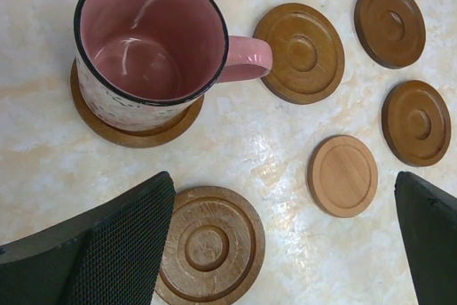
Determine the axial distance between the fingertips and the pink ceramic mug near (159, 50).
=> 18.9 cm or so.
